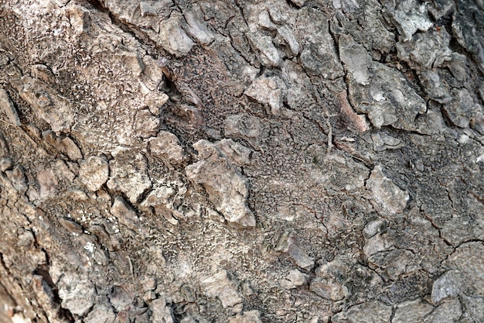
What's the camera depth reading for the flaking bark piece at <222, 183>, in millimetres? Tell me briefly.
Its depth is about 402 millimetres.
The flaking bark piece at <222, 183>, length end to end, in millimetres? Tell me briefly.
Somewhere around 58 millimetres.
